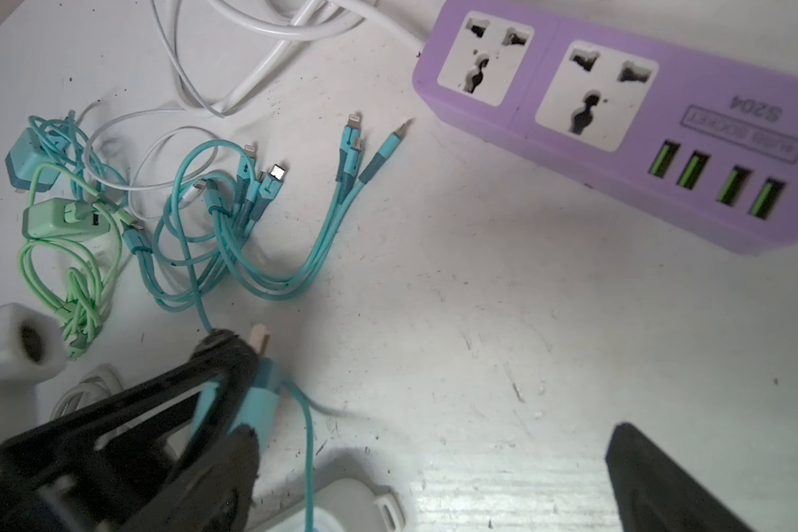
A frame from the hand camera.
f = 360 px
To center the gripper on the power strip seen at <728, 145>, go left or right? Right
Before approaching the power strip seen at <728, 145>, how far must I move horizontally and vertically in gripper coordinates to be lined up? Right: 9.8 cm, up: 5.9 cm
